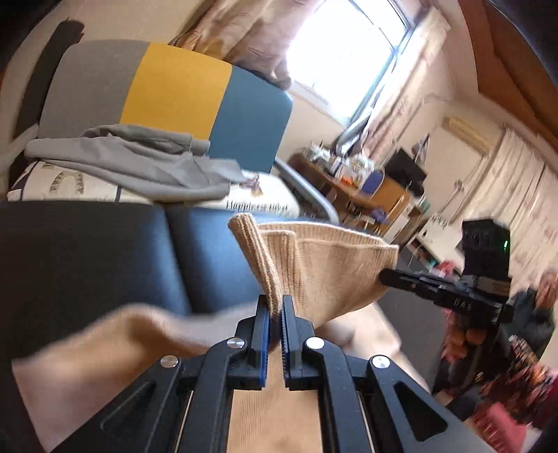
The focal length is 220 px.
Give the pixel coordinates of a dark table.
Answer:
(105, 251)

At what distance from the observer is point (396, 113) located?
1283mm

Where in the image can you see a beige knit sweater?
(324,272)

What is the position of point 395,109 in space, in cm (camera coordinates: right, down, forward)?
(96.7, -106.7, 127.0)

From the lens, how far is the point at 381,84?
4.081 feet

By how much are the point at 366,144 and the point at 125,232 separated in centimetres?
173.1

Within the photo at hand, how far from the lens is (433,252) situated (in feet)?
7.342

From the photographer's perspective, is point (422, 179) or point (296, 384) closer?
point (296, 384)

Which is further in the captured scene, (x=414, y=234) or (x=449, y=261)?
(x=414, y=234)

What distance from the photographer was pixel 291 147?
4.543 ft

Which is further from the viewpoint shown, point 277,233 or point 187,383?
point 277,233

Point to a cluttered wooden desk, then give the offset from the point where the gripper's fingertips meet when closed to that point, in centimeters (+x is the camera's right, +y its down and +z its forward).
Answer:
[352, 181], offset (57.8, -48.5, 134.2)

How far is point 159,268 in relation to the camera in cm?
24.7

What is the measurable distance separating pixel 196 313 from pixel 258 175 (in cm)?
75.5

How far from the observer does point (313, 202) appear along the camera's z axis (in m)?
0.887

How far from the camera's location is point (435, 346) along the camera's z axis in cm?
39.6

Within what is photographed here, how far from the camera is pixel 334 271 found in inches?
7.20

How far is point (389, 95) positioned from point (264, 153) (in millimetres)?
1192

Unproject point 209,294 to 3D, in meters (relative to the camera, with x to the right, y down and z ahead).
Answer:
(-0.083, 0.066, 0.259)

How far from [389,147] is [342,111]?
1.767ft
